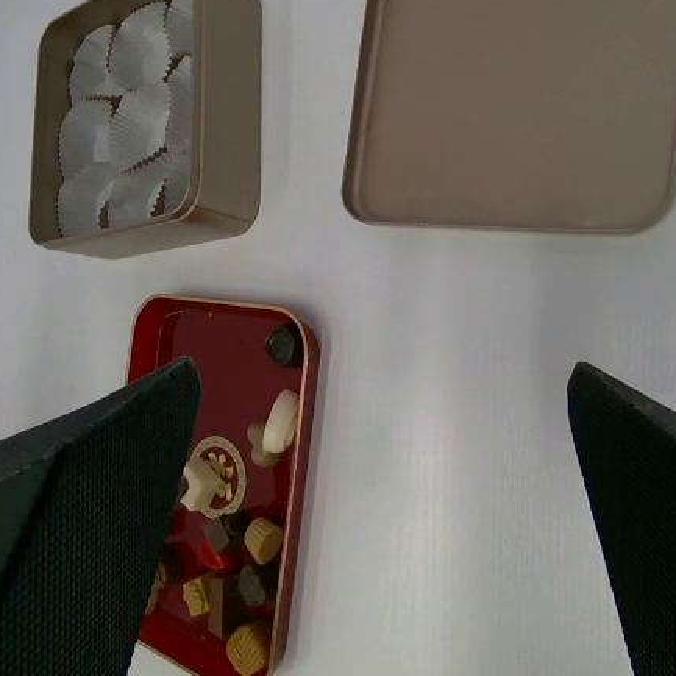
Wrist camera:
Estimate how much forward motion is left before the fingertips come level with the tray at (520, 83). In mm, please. 226 mm
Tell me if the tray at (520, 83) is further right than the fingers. yes
